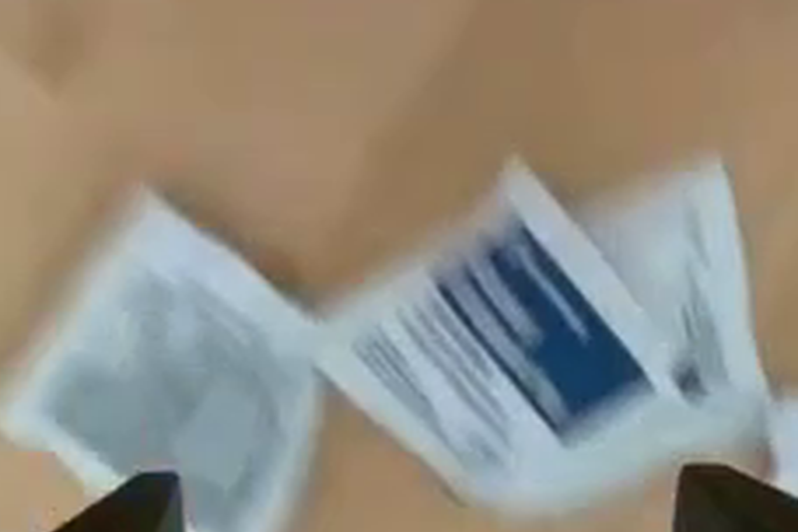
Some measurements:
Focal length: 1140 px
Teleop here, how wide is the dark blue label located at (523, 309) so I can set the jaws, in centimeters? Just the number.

1.8

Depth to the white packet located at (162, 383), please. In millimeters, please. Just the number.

190

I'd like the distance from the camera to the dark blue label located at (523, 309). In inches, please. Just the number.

7.5

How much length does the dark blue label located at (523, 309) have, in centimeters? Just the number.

3.5

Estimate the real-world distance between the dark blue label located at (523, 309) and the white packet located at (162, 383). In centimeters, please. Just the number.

6.1

